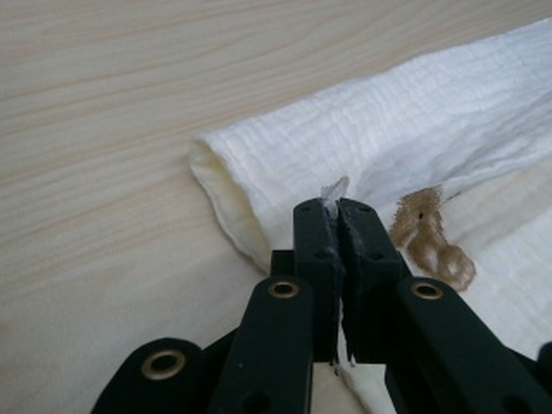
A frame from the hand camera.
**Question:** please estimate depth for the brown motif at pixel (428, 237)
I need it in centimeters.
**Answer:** 12.1cm

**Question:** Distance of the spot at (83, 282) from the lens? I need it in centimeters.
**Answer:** 13.8cm

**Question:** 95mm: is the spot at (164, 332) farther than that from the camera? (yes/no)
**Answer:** Yes

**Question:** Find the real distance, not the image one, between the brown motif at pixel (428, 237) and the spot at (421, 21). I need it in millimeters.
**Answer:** 224mm

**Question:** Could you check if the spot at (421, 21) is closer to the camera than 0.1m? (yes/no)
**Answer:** No

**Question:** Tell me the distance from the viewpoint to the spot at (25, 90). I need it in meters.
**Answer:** 0.191m

